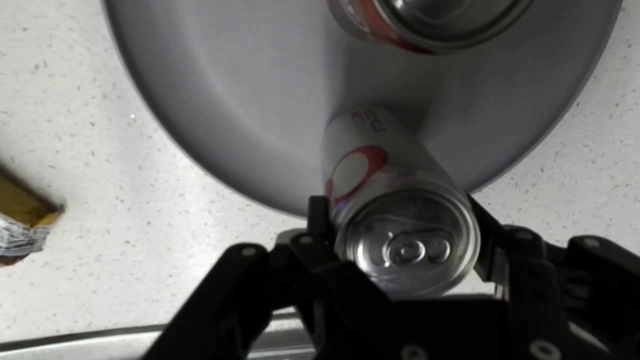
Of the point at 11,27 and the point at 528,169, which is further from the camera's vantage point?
the point at 528,169

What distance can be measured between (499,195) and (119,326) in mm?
293

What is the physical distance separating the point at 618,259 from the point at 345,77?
15.1cm

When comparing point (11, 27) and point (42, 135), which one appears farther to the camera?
point (42, 135)

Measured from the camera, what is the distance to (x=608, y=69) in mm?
225

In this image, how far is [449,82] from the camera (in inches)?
8.50

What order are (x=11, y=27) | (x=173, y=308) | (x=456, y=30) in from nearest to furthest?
(x=456, y=30)
(x=11, y=27)
(x=173, y=308)

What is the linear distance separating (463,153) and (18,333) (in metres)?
0.34

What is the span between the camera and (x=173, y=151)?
224 millimetres

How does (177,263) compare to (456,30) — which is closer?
(456,30)

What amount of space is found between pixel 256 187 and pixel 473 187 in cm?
13.7

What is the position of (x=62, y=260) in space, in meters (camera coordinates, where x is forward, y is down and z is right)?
(0.247, 0.057, -0.177)

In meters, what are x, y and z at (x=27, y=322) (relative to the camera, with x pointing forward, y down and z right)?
(0.265, 0.106, -0.215)

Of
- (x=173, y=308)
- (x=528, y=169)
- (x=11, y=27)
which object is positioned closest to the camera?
(x=11, y=27)

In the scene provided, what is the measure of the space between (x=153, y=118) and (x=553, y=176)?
0.848 ft

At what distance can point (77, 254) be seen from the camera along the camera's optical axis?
247mm

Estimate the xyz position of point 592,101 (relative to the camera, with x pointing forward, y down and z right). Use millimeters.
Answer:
(233, -47, 172)

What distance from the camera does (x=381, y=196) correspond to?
0.13m

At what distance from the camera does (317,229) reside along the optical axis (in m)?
0.14

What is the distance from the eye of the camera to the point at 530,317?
0.08 meters

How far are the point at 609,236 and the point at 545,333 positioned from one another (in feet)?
0.88

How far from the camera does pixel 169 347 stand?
0.08 m

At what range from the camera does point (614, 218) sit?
0.27 meters
